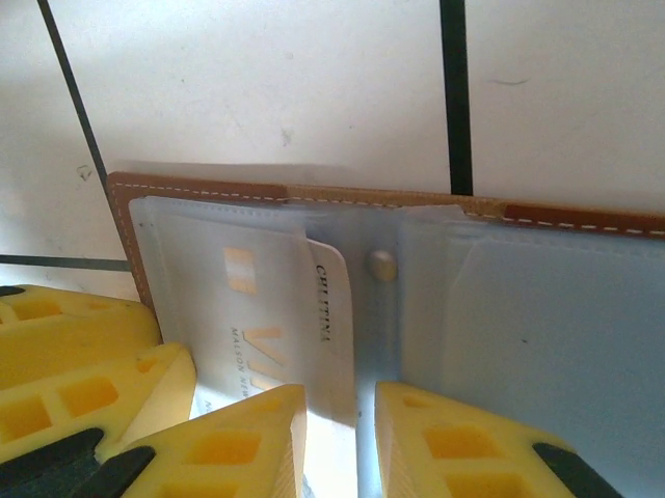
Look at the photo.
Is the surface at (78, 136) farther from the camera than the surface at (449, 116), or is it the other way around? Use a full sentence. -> Between the surface at (78, 136) and the surface at (449, 116), the more distant from the lens is the surface at (78, 136).
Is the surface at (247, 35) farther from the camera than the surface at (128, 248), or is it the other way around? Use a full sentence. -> Between the surface at (247, 35) and the surface at (128, 248), the more distant from the lens is the surface at (128, 248).
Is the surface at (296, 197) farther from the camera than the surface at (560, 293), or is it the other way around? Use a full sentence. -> Between the surface at (296, 197) and the surface at (560, 293), the more distant from the lens is the surface at (296, 197).
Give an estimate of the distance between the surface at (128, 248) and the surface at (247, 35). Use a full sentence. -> As the crow flies, the surface at (128, 248) to the surface at (247, 35) is 0.073 meters.
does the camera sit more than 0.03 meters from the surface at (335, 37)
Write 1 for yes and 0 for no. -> 1
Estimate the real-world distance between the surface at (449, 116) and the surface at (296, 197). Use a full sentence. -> A string stretched from the surface at (449, 116) to the surface at (296, 197) would measure 0.036 meters.
